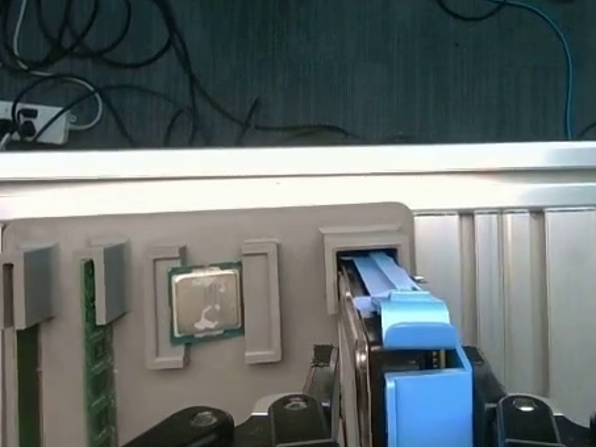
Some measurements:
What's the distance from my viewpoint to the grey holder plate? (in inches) 10.5 in
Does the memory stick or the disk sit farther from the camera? The memory stick
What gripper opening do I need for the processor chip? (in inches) 1.4 in
